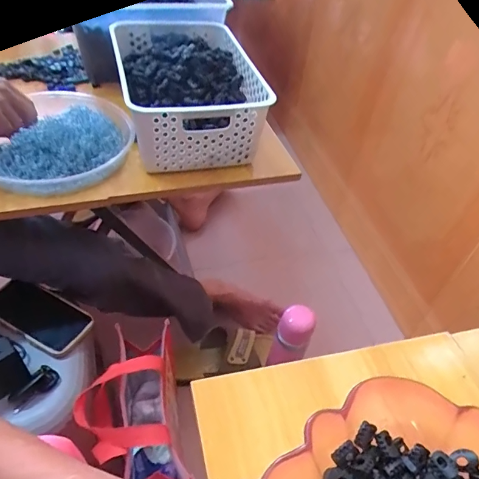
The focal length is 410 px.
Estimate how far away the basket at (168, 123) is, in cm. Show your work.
Edges: (123, 97), (277, 98)
True span ~ 24.9 cm
Span in pixels = sqrt((277 - 123)**2 + (98 - 97)**2) = 154 px
Distance from the camera = focal length * true span / span in pixels = 410 * 24.9 / 154 = 66.3 cm
